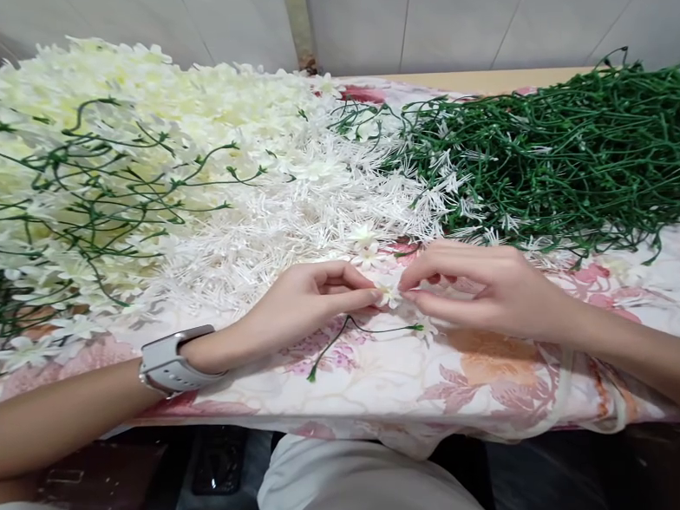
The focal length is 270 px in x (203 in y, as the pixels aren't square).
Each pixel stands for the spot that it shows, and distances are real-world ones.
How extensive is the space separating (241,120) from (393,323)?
0.325m

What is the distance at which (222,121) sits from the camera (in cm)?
31.6

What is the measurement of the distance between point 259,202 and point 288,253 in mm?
62

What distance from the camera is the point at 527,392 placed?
18.1 cm

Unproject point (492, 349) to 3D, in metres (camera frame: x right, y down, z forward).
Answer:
(0.121, 0.100, 0.202)

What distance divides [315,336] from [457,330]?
0.386ft

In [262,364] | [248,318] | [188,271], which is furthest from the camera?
[188,271]

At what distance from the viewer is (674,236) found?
0.254 meters

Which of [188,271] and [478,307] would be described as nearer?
[478,307]

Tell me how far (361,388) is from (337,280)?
0.111 metres

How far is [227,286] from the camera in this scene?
23.9 centimetres

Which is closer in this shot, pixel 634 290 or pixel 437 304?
pixel 437 304

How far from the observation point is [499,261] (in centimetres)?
15.0

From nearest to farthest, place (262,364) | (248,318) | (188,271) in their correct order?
1. (248,318)
2. (262,364)
3. (188,271)

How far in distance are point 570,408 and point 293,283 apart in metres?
0.233

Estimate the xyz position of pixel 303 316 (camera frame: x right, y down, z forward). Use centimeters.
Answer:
(-2.3, 5.3, 17.3)

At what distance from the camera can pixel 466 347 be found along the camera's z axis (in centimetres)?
20.4

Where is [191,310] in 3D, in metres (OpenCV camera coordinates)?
(-0.133, 0.067, 0.244)

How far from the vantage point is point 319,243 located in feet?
0.837

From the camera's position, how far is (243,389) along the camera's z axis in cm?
20.2

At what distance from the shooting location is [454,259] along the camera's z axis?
15.6cm

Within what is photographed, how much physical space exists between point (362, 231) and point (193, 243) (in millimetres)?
147

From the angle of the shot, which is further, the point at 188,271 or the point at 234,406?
the point at 188,271
